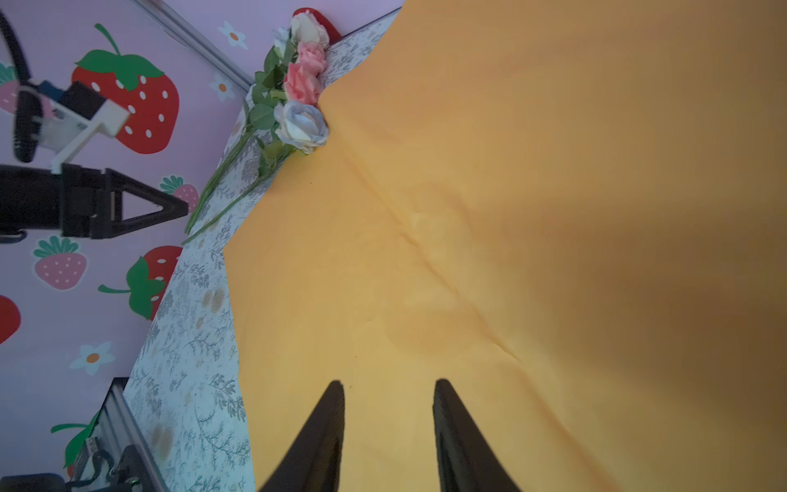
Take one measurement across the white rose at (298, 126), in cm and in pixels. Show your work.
True size ≈ 6.6 cm
Edge pixels: (290, 144), (310, 105)
Size in pixels = √((310 - 290)² + (144 - 105)²) = 44 px
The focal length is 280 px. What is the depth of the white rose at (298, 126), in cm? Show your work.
Depth = focal length · true size / size in pixels = 280 · 6.6 / 44 = 42.0 cm
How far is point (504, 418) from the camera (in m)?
0.19
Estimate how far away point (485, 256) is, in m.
0.23
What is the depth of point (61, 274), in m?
0.53
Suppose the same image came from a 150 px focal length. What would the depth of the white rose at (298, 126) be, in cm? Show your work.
Depth = focal length · true size / size in pixels = 150 · 6.6 / 44 = 22.5 cm
